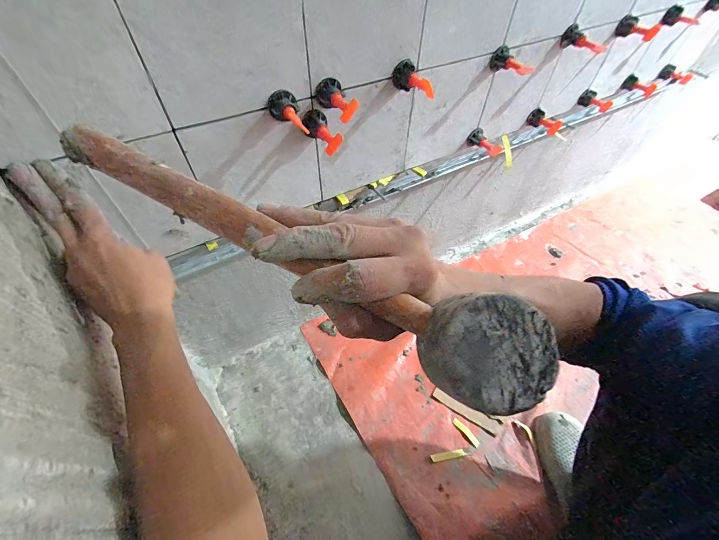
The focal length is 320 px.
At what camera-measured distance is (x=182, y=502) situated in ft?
0.784

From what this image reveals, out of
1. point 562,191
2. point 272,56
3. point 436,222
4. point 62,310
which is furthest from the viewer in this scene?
point 562,191

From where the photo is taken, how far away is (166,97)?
0.973ft

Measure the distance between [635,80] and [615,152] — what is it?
0.341m

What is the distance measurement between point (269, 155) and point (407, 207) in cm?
33.1

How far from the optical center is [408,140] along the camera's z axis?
48.9cm

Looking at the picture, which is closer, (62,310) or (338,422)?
(62,310)

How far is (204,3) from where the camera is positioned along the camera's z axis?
0.270 metres

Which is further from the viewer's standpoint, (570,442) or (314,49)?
(570,442)

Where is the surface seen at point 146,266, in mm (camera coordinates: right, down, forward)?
(-200, -3, 300)

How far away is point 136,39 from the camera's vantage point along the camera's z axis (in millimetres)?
259

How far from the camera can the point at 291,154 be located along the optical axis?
39.8 centimetres

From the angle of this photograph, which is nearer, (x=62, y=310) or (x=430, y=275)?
(x=430, y=275)

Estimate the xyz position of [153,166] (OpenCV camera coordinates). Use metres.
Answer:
(-0.135, -0.068, 0.210)

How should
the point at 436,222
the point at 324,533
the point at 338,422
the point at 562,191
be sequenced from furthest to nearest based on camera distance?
the point at 562,191
the point at 436,222
the point at 338,422
the point at 324,533

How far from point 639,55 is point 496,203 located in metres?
0.392

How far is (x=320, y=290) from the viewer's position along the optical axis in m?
0.178

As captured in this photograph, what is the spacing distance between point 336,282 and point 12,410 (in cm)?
19.4

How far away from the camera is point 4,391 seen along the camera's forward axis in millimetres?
179

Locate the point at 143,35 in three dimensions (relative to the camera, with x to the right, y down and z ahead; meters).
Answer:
(-0.176, -0.191, 0.261)

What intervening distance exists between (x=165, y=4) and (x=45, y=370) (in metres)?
0.291

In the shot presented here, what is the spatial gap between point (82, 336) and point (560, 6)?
715 millimetres

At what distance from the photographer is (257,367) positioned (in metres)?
0.707
